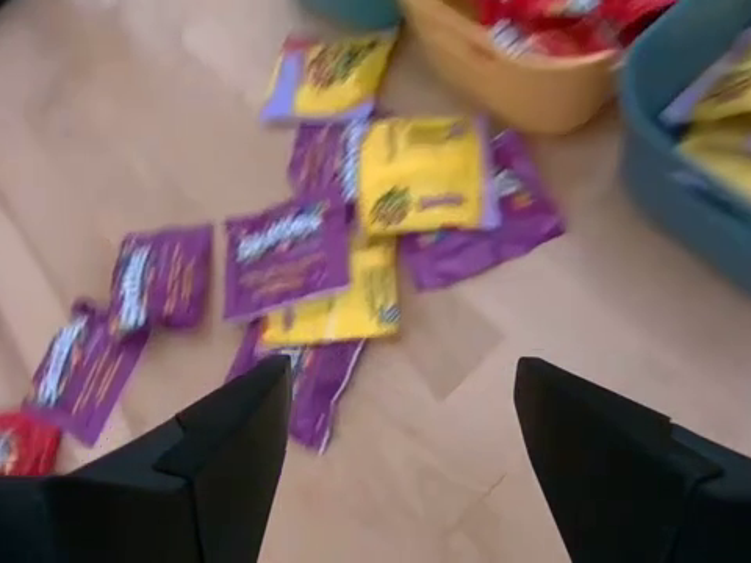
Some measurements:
Of the yellow packet at (421, 179) or the red packet at (7, 443), which one would someone be wrong to call the one on the right in this photo?
the red packet
Held up as a printed transparency and seen from its printed side, which side of the yellow packet at (421, 179) would the purple candy packet at (86, 365) be on, left or right?
left
Would you agree or disagree with calling it a mistake to say the purple candy packet at (86, 365) is right of the gripper from the camera's view?
agree
If the red packet at (7, 443) were knocked straight sideways toward the closer of the photo's left and right edges, which edge would it head for, left or right?
left
